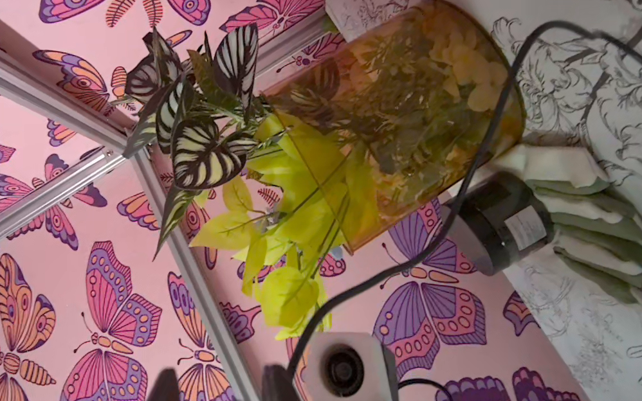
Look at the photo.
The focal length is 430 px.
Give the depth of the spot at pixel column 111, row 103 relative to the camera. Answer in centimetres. 60.6 centimetres.
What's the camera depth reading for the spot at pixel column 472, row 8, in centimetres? 35.2 centimetres.
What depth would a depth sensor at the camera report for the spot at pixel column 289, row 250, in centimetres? 37.9 centimetres.
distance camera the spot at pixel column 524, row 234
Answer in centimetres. 41.9 centimetres.
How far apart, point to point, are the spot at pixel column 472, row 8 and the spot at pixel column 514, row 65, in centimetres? 5.3 centimetres.
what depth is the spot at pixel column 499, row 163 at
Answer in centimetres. 43.3 centimetres.
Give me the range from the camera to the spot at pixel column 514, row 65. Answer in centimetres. 33.7 centimetres.
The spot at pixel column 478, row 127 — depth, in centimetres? 37.5 centimetres.
